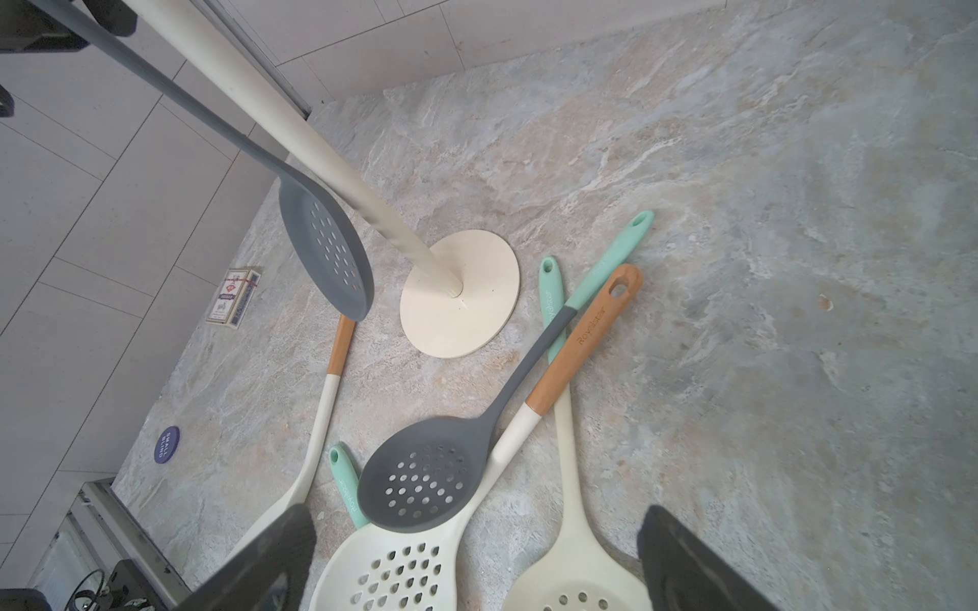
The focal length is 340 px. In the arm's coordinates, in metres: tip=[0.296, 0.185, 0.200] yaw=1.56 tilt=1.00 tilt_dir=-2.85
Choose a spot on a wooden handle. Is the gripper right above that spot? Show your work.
Wooden handle: at (606, 308)
Going straight down, the gripper lands at: (585, 516)
Error right in the image ~ 0.039 m
Error up in the image ~ 0.128 m
Image right, in the arm's axes = (cos(yaw), sin(yaw)) = (cos(1.56), sin(1.56)) = (0.011, 1.000)
Image up, in the arm's axes = (-sin(yaw), cos(yaw)) = (-1.000, 0.011)
Move = error right * image right + error up * image up = 0.039 * (0.011, 1.000) + 0.128 * (-1.000, 0.011) = (-0.128, 0.040) m
Target = tip + move = (0.296, 0.185) + (-0.128, 0.040) = (0.168, 0.225) m
Distance to move = sqrt((-0.128)**2 + 0.040**2) = 0.134 m
Lined up (within 0.02 m)? 0.134 >= 0.02, so no
